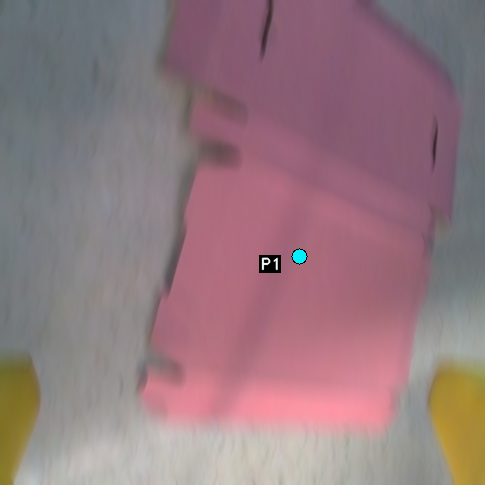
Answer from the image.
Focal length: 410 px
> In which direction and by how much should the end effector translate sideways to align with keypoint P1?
Right by 2 in.
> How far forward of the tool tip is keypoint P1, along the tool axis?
7 in.
